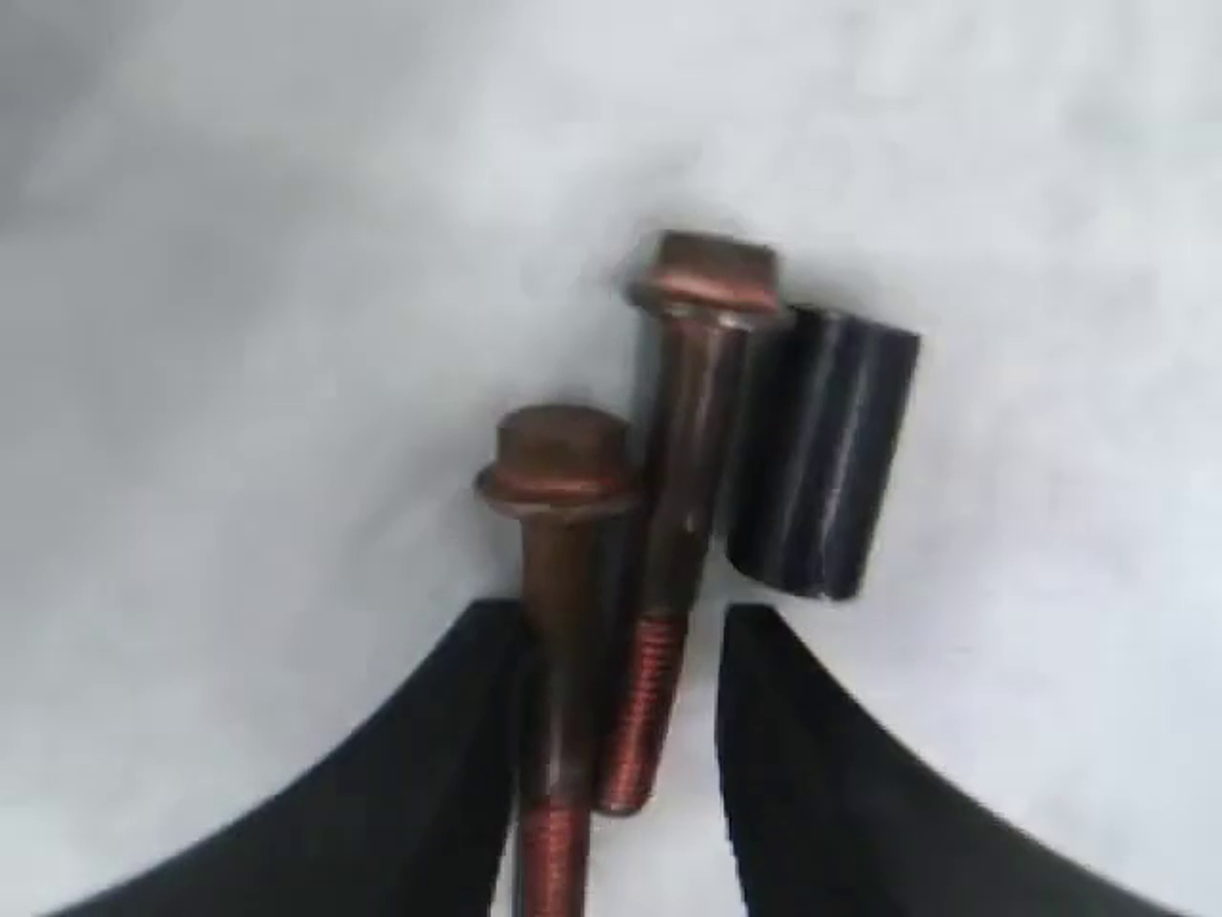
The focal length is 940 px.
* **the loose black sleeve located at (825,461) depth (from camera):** 0.10 metres
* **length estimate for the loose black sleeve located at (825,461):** 0.03 metres
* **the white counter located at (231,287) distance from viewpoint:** 0.10 metres
